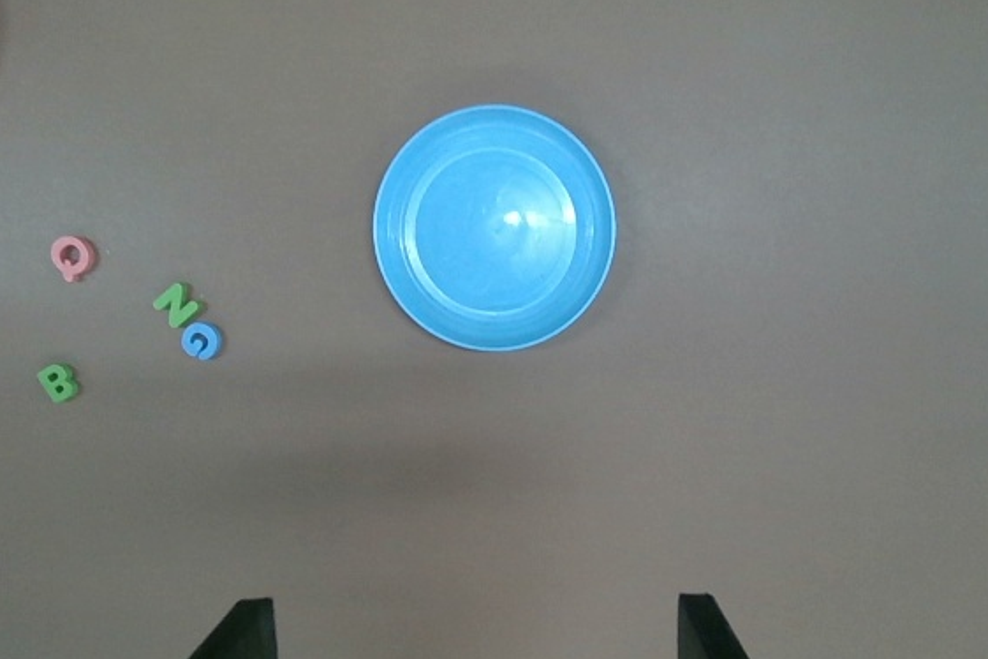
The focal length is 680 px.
[request] How much do I need to move up or down, in my own frame, to center the gripper on the blue plate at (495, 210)? Roughly is fine. Answer in a sentence.
[reply] Looking through the wrist camera, the vertical separation between the gripper's forward line and the blue plate is 5 inches up.
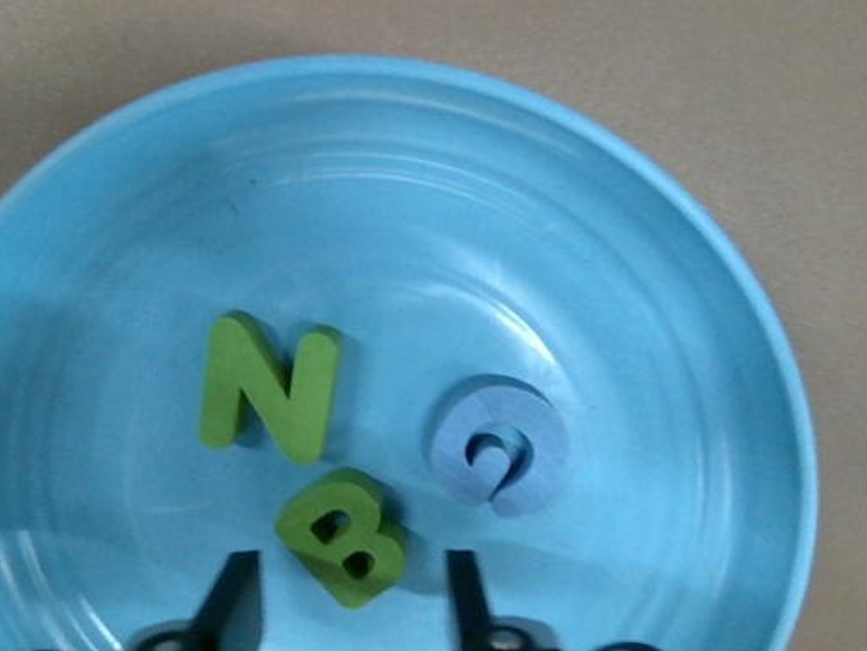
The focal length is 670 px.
[request] How much do I need to move up or down, in my own frame, to center the gripper on the blue plate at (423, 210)? Roughly is fine. Answer in a sentence.
[reply] Looking through the wrist camera, the vertical separation between the gripper's forward line and the blue plate is 4 inches up.
